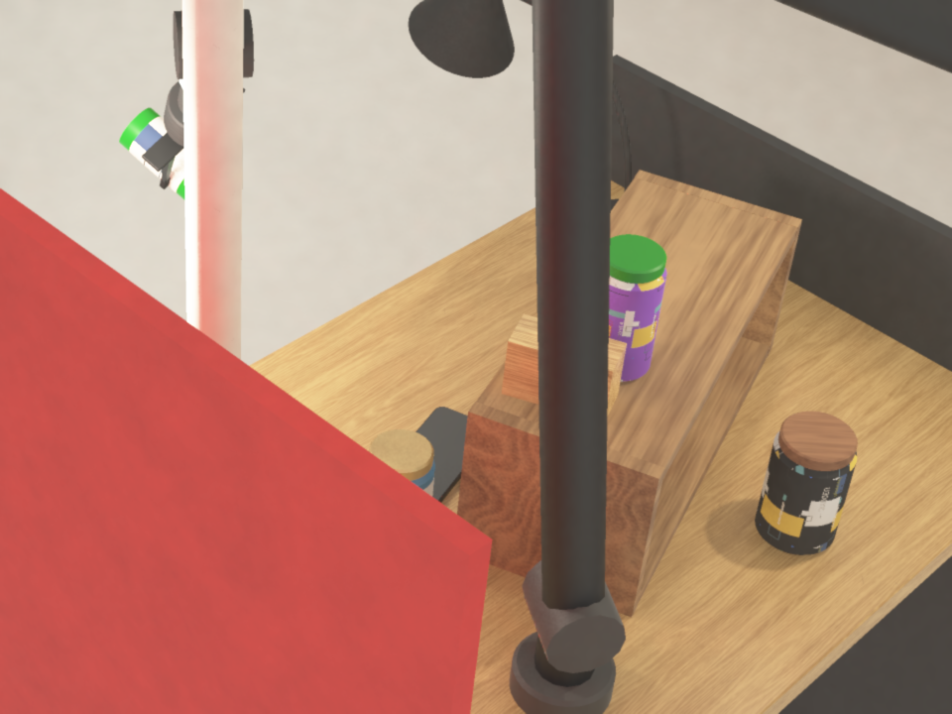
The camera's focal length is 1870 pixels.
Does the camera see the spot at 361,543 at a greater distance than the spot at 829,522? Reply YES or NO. NO
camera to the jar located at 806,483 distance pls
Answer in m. approximately 1.83m
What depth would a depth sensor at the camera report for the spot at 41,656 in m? approximately 1.62m
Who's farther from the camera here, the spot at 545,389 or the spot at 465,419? the spot at 465,419
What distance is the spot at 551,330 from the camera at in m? approximately 1.43m
